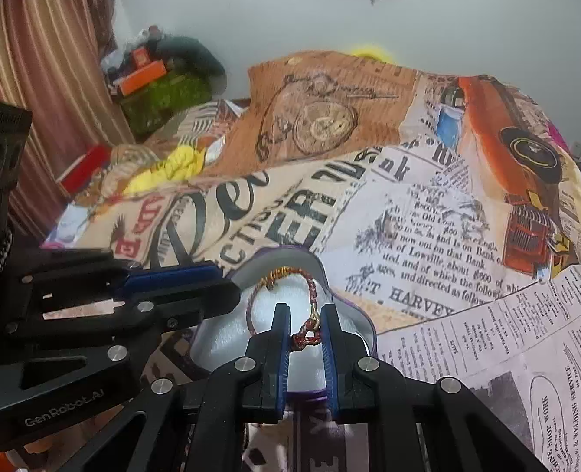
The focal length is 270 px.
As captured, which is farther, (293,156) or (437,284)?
(293,156)

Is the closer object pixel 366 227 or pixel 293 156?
pixel 366 227

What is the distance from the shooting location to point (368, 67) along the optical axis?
1.843 feet

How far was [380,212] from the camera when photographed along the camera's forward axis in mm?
226

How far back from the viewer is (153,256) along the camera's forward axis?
0.863 ft

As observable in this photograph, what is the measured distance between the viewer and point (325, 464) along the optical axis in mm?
101

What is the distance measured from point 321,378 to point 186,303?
0.07 meters

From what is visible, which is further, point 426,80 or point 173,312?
point 426,80

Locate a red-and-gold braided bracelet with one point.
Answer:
(310, 292)

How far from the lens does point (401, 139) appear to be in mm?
343

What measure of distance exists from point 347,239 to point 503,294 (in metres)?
0.14

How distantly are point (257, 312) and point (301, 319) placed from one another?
0.089 ft

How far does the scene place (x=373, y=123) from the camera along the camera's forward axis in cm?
40.8

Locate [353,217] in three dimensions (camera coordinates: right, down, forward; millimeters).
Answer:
(54, -16, 229)

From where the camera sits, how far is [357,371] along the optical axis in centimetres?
7.4

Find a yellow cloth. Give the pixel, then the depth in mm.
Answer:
(175, 168), 548 mm

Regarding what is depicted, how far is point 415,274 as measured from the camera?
0.18 metres

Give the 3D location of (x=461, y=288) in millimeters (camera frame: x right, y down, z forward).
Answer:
(122, 37, 161)

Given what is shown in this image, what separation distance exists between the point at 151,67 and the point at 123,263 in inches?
59.68
